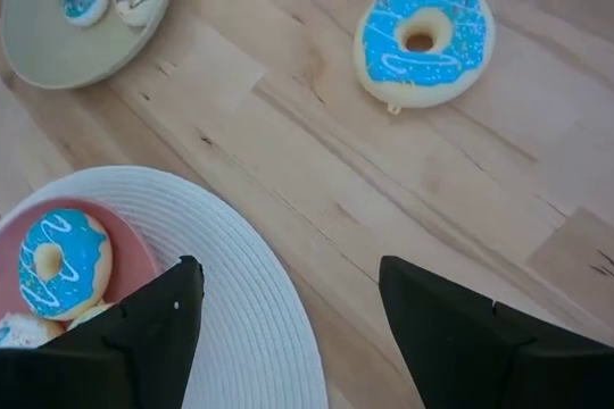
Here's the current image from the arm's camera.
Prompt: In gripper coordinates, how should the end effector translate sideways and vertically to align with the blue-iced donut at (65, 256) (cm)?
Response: 14.9 to the left / 7.1 down

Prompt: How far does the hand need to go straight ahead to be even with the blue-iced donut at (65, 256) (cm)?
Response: 14.2

